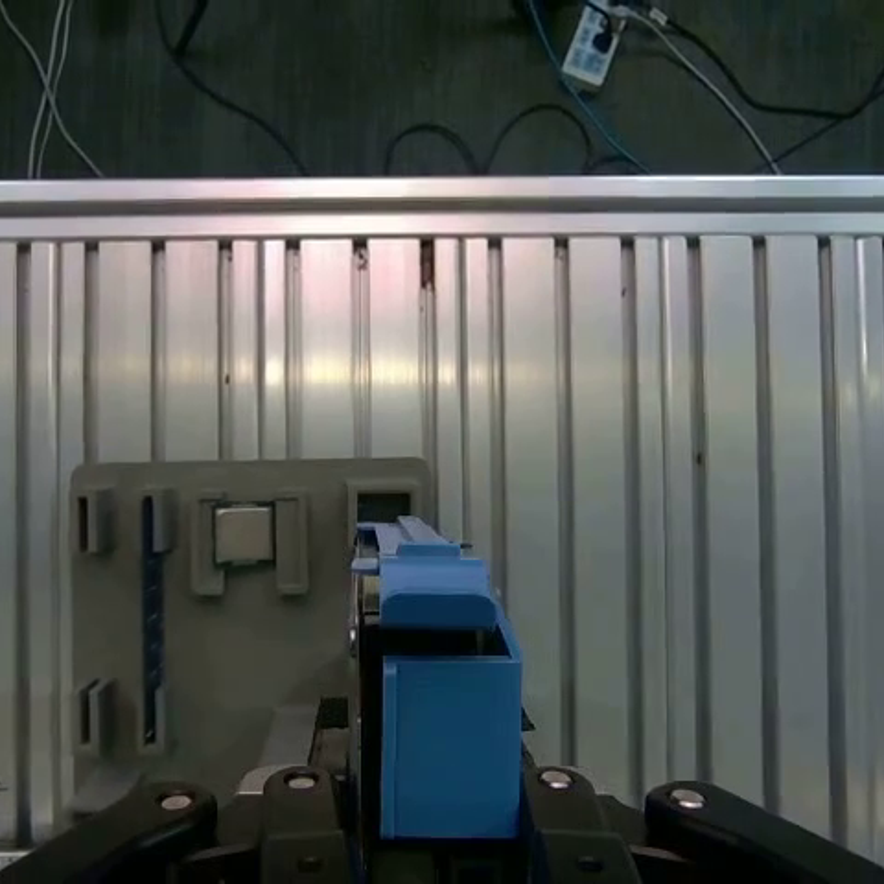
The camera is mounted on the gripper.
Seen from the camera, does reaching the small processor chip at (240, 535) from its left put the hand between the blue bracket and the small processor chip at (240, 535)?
no
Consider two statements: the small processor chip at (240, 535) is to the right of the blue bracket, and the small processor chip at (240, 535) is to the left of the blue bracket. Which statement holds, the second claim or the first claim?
the second claim
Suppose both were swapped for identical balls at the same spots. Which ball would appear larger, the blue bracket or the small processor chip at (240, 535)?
the blue bracket
